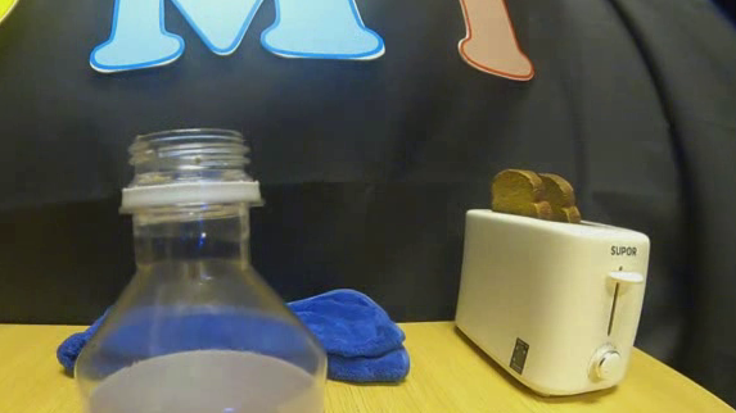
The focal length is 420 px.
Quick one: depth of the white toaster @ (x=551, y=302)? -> It's about 30cm away.
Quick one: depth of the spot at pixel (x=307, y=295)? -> It's about 46cm away.
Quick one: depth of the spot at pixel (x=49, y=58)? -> It's about 36cm away.
